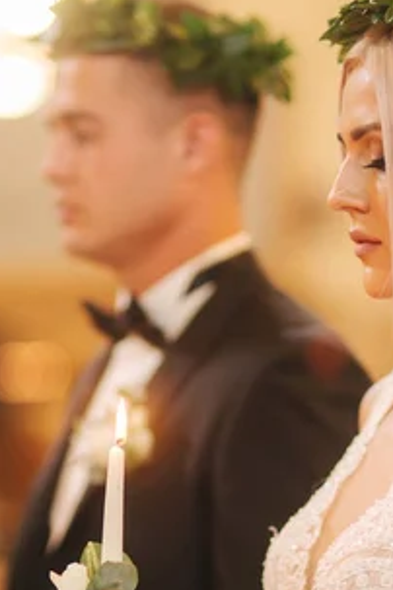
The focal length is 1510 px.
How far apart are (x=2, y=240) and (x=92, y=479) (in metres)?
6.98

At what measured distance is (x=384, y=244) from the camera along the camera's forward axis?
70.2 inches

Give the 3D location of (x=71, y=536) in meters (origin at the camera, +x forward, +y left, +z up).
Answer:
(2.58, 0.22, -0.41)

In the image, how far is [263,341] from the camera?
2.62 m

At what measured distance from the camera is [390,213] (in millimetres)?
1724

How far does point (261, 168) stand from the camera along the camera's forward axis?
9.22 meters

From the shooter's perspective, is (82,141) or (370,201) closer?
(370,201)

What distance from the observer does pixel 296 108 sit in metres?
9.33

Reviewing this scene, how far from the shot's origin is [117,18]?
2909 millimetres

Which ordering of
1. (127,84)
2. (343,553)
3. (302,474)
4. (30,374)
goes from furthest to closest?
1. (30,374)
2. (127,84)
3. (302,474)
4. (343,553)

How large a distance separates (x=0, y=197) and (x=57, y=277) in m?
0.61

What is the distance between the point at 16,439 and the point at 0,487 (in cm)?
36

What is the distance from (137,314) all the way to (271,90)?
1.81 feet

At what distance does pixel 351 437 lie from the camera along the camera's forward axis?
2.53 m

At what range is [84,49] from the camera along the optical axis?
9.60 ft

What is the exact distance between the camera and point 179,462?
2.54 metres

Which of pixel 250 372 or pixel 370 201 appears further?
pixel 250 372

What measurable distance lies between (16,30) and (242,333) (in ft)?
8.55

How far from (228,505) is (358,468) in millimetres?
524

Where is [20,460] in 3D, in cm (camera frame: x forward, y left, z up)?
(989, 116, -108)

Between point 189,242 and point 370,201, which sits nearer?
point 370,201

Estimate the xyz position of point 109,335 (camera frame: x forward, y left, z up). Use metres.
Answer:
(2.92, 0.17, -0.08)

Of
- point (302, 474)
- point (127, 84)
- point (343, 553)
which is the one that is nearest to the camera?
point (343, 553)
